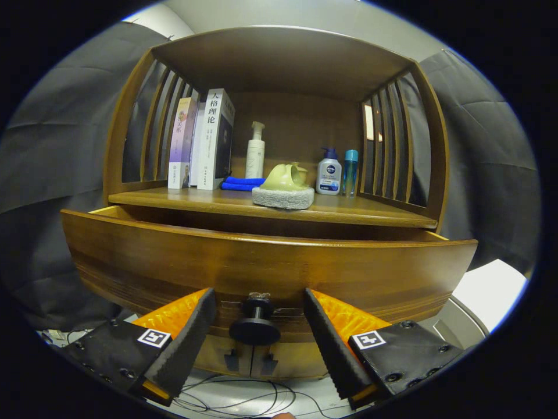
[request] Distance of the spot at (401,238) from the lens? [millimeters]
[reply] 257
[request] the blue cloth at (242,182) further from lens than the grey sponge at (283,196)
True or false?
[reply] true
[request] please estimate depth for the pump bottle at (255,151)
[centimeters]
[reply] 45.5
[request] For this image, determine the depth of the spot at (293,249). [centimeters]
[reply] 12.9
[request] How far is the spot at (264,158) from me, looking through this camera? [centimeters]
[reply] 55.9
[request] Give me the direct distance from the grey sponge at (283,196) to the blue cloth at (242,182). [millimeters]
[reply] 213
